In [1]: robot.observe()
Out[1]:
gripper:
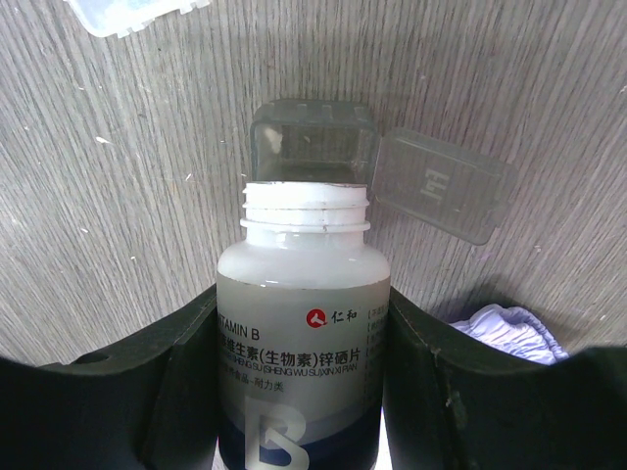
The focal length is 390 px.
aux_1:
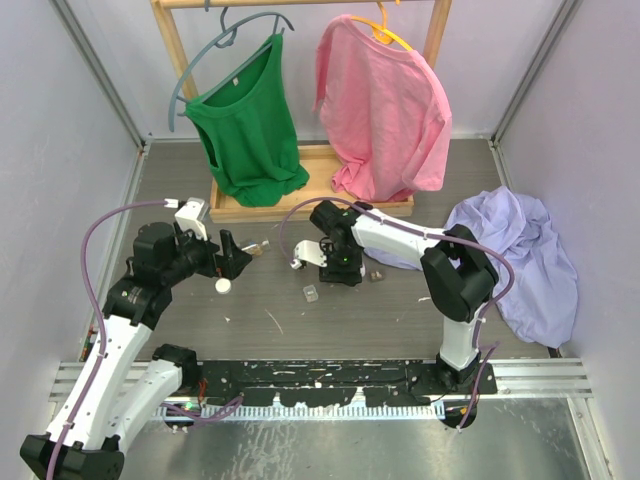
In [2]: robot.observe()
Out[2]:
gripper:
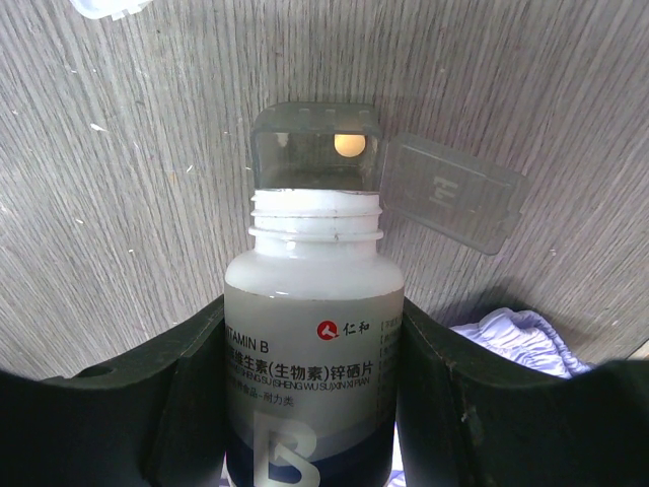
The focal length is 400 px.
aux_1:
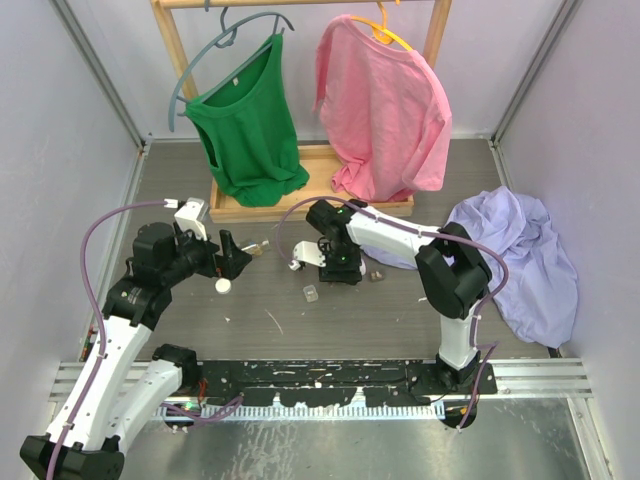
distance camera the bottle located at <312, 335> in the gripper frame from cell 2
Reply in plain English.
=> Looking through the camera, the bottle located at <312, 335> in the gripper frame from cell 2 is about 0.091 m away.
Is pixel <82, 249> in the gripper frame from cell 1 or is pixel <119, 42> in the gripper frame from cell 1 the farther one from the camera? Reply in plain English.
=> Comparing pixel <82, 249> in the gripper frame from cell 1 with pixel <119, 42> in the gripper frame from cell 1, the object at greater depth is pixel <82, 249> in the gripper frame from cell 1.
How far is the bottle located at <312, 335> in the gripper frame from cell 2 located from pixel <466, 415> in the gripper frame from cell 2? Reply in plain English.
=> The distance of the bottle located at <312, 335> in the gripper frame from cell 2 from pixel <466, 415> in the gripper frame from cell 2 is about 0.039 m.
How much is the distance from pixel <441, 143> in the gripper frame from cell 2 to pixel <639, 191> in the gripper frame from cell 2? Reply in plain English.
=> The vector from pixel <441, 143> in the gripper frame from cell 2 to pixel <639, 191> in the gripper frame from cell 2 has a length of 0.083 m.
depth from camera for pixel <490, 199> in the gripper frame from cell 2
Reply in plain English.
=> The depth of pixel <490, 199> in the gripper frame from cell 2 is 0.154 m.
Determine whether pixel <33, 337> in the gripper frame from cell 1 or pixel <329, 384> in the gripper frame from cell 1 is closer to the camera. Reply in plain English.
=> Looking at pixel <33, 337> in the gripper frame from cell 1 and pixel <329, 384> in the gripper frame from cell 1, the camera sits closer to pixel <329, 384> in the gripper frame from cell 1.
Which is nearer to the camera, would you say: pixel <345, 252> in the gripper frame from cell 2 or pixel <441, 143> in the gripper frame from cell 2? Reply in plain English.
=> From the camera's viewpoint, the closer of pixel <345, 252> in the gripper frame from cell 2 and pixel <441, 143> in the gripper frame from cell 2 is pixel <345, 252> in the gripper frame from cell 2.
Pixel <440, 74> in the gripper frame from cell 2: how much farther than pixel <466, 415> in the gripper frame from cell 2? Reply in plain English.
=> With pixel <466, 415> in the gripper frame from cell 2 set to zero depth, pixel <440, 74> in the gripper frame from cell 2 sits at 0.060 m.
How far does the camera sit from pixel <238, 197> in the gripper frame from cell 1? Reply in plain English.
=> Pixel <238, 197> in the gripper frame from cell 1 sits 0.157 m from the camera.
